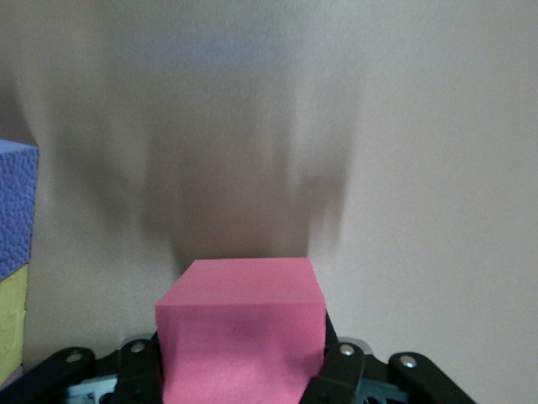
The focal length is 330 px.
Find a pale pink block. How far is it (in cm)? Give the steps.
Location: (241, 321)
Opposite edges: (158, 331), (324, 331)
Size in pixels = 324 - 158 = 166 px
Actual size: about 5.8 cm
Depth = focal length * actual size / size in pixels = 330 * 5.8 / 166 = 11.5 cm
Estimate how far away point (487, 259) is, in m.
0.19
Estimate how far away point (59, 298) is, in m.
0.17
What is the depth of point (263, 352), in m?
0.11
